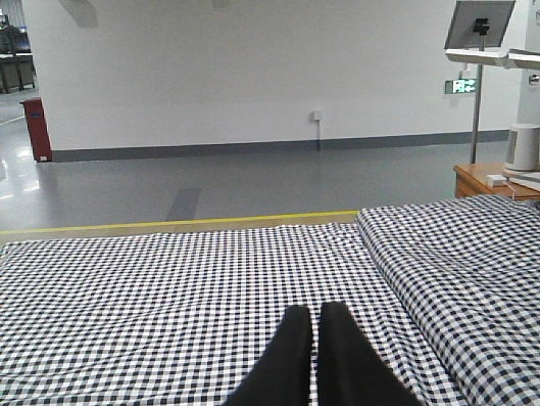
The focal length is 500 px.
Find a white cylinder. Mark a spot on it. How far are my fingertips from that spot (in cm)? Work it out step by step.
Where the fingertips would meet: pixel (317, 340), depth ≈ 12.0 cm
White cylinder: pixel (523, 156), depth ≈ 197.0 cm
Forward = object depth - fingertip depth = 197.0 - 12.0 = 185.0 cm
Right of the fingertips ≈ 80.0 cm
Down from the fingertips ≈ -25.0 cm
Distance = sqrt(forward^2 + right^2 + down^2) = sqrt(185.0^2 + 80.0^2 + (-25.0)^2) = 203.1 cm
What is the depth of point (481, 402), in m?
0.73
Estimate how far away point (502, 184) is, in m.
1.85
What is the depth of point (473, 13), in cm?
218.1
